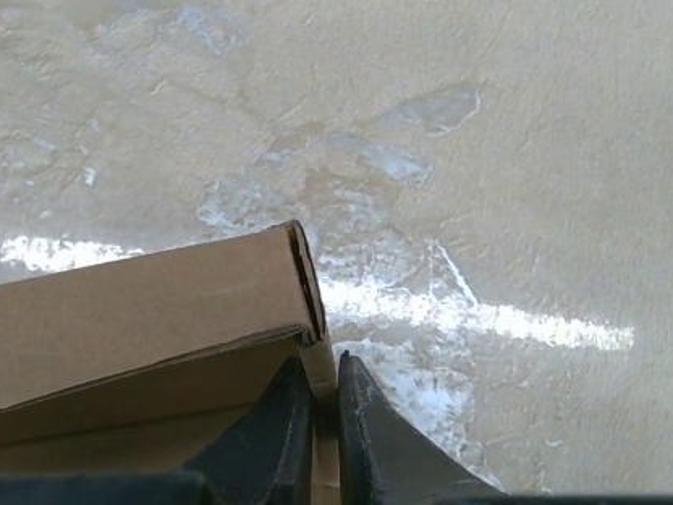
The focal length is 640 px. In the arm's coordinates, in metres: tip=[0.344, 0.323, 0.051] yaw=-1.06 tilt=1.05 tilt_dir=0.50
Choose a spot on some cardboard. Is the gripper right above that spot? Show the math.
Cardboard: at (109, 366)
Going straight down, the gripper lands at: (325, 371)
Gap right in the image ≈ -0.035 m
Gap up in the image ≈ -0.002 m
Image right, in the arm's axes = (cos(yaw), sin(yaw)) = (cos(-1.06), sin(-1.06)) = (0.489, -0.872)
Image up, in the arm's axes = (-sin(yaw), cos(yaw)) = (0.872, 0.489)
Move = gap right × image right + gap up × image up = -0.035 × (0.489, -0.872) + (-0.002) × (0.872, 0.489) = (-0.019, 0.030) m
New position = tip + move = (0.344, 0.323) + (-0.019, 0.030) = (0.325, 0.353) m
Length of the move = √((-0.019)² + 0.030²) = 0.036 m
Lined up (within 0.02 m)? 0.036 ≥ 0.02, so no
